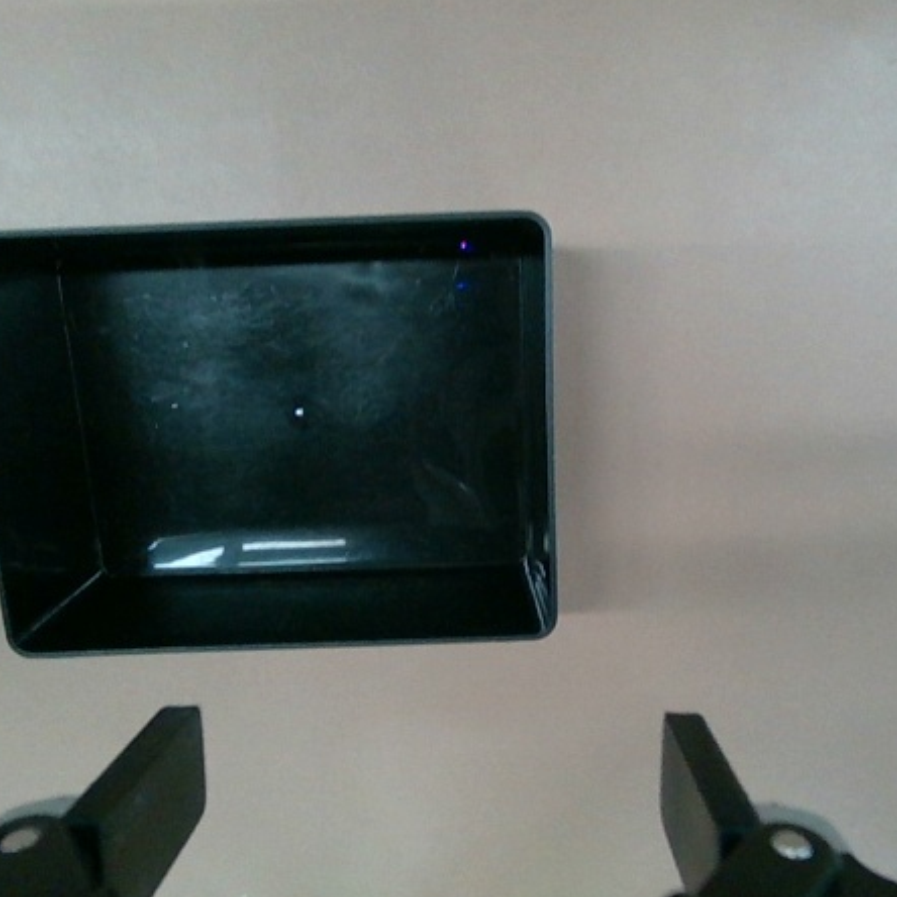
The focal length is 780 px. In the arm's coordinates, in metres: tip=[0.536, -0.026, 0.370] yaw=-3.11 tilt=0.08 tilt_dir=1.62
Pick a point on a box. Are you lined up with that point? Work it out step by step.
Box: pixel (255, 433)
Spot straight below the gripper: (468, 431)
Gap right in the image ≈ -0.140 m
Gap up in the image ≈ 0.000 m
Image right, in the arm's axes = (cos(yaw), sin(yaw)) = (cos(-3.11), sin(-3.11)) = (-1.000, -0.032)
Image up, in the arm's axes = (-sin(yaw), cos(yaw)) = (0.032, -1.000)
Move = gap right * image right + gap up * image up = -0.140 * (-1.000, -0.032) + 0.000 * (0.032, -1.000) = (0.140, 0.004) m
New position = tip + move = (0.536, -0.026) + (0.140, 0.004) = (0.676, -0.022) m
Distance to move = sqrt(0.140^2 + 0.004^2) = 0.140 m
Lined up (within 0.02 m)? 0.140 >= 0.02, so no
